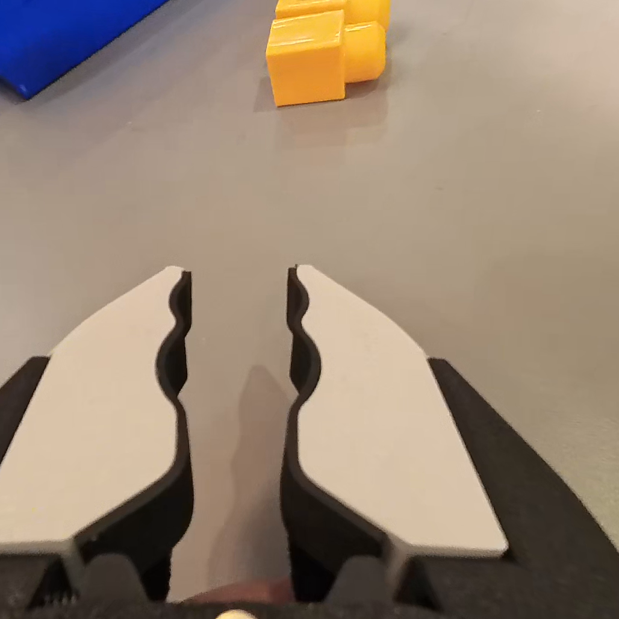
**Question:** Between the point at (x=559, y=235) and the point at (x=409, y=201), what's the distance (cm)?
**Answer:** 5.9cm

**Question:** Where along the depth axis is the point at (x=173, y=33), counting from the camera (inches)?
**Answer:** 13.1in

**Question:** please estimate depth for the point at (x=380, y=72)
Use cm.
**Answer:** 25.9cm

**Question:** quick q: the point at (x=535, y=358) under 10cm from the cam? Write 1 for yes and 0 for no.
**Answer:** 0

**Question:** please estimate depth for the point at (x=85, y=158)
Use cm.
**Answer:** 27.2cm

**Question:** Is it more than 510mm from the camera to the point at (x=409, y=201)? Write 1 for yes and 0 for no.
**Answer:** 0

